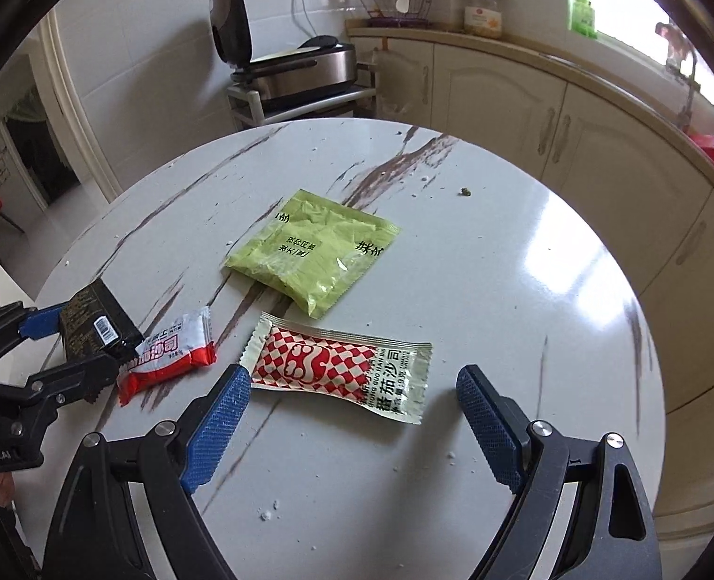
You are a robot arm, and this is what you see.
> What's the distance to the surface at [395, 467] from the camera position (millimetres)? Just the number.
98
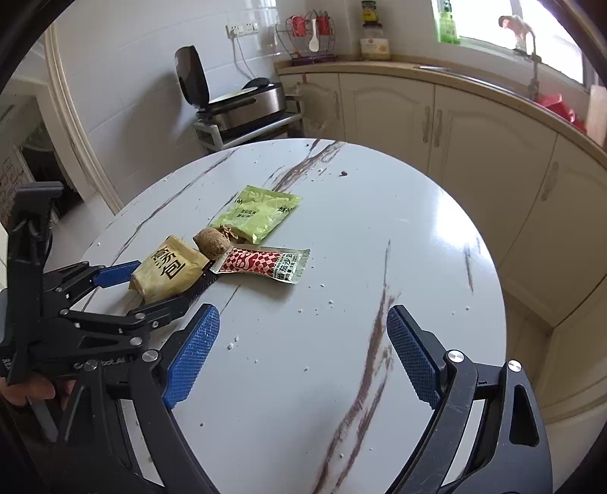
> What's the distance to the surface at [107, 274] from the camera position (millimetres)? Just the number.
169
